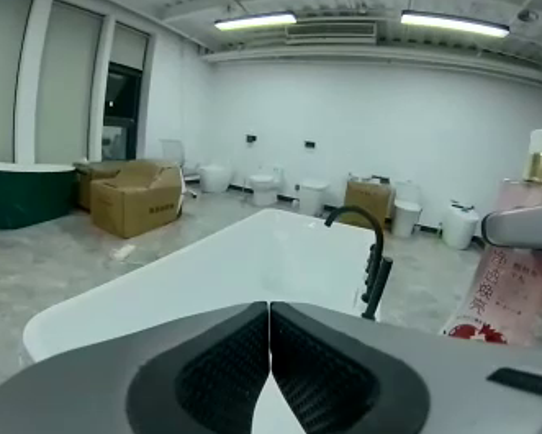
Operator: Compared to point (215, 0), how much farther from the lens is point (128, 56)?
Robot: Roughly 0.57 metres.
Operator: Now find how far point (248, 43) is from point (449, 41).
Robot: The distance is about 3.43 metres.
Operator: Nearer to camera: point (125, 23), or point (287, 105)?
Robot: Point (125, 23) is closer.
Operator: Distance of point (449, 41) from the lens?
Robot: It's 2.70 metres away.
